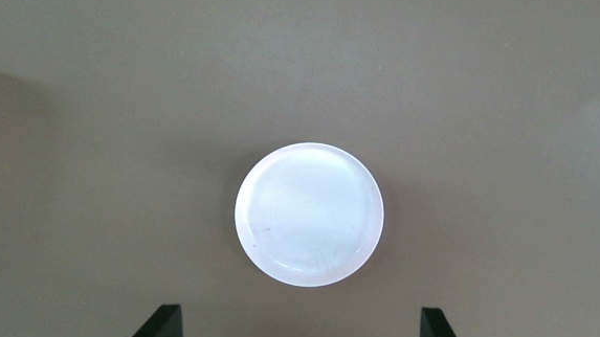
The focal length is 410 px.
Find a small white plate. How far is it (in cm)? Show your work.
Location: (309, 202)
Opposite edges: (258, 266), (361, 163)
Size in the image = √((361 − 258)² + (266 − 163)²) = 146 px
Actual size ≈ 18.6 cm
Depth = focal length × actual size / size in the image = 410 × 18.6 / 146 = 52.2 cm
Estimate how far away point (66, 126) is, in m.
0.495
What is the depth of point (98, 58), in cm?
48.4
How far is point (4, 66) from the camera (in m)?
0.482
